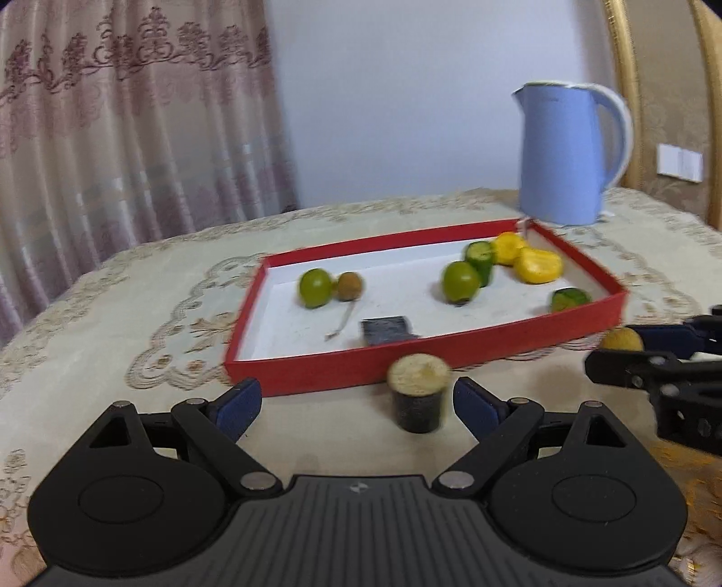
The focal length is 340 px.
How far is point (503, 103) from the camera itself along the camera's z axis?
101.2cm

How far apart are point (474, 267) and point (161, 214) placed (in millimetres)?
984

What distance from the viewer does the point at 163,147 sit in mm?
821

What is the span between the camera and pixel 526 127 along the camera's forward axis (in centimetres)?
44.1

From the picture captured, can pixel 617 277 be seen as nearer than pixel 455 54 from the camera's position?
Yes

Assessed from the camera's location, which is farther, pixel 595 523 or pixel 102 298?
pixel 102 298

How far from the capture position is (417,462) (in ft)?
0.531

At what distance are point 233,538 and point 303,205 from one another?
4.730 feet

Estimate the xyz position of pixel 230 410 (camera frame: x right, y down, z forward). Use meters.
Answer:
(-0.045, 0.038, 0.107)

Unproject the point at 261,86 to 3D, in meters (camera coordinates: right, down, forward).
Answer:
(-0.392, -0.860, 1.126)

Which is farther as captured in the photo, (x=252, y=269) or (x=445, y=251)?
(x=252, y=269)

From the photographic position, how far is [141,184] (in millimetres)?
822

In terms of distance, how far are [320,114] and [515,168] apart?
0.783 meters

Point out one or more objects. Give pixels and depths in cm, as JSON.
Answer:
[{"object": "red tray", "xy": [425, 343], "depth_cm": 20.1}, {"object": "yellow-brown round fruit", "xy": [622, 339], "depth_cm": 13.3}, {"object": "blue kettle", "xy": [566, 156], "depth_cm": 40.6}, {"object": "cream embroidered cloth", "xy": [113, 325], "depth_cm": 34.4}]

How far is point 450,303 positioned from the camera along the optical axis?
29.2 centimetres

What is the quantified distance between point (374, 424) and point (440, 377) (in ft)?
0.172

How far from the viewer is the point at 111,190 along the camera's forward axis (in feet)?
2.342

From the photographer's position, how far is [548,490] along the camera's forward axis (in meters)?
0.051
